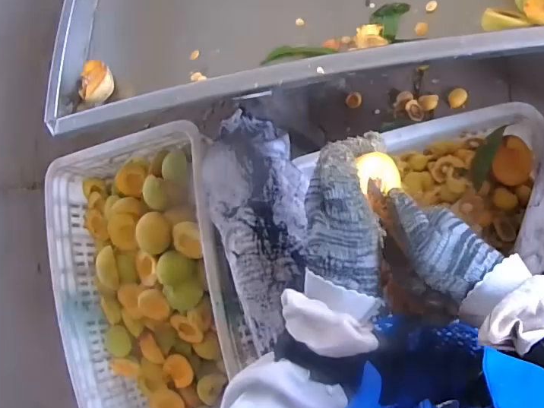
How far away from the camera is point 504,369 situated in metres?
0.26

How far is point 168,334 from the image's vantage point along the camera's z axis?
0.84 metres

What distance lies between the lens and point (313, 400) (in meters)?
0.34

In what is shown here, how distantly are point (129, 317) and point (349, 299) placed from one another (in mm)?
617

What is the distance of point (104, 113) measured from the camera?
21.67 inches

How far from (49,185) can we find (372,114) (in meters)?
0.68

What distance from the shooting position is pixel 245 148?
0.54m

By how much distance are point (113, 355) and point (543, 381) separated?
855 mm

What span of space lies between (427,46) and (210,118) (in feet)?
2.25

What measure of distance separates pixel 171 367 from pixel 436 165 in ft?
1.99

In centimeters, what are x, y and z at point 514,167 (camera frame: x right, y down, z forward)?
(32.2, -4.8, 56.4)

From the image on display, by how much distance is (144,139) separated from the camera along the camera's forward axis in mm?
775

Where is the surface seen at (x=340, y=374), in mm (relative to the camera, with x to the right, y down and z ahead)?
(46, 135, 352)

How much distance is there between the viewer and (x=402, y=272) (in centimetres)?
37.9

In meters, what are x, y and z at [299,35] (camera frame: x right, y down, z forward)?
(0.024, -0.187, 0.507)

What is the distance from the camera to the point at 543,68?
0.77 m

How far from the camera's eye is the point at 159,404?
2.782ft

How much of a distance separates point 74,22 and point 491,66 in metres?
0.75
